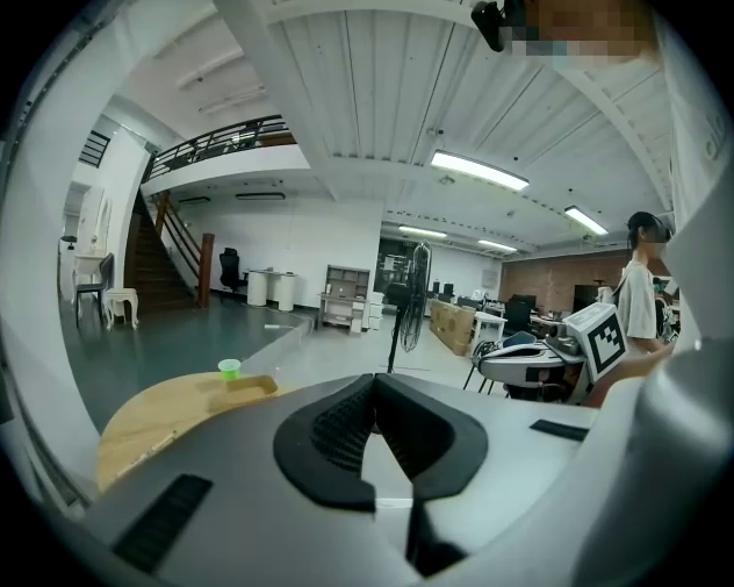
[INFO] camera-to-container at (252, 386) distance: 1.6 ft
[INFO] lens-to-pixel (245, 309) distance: 9.3 ft
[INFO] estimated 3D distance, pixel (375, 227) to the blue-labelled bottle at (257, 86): not in view
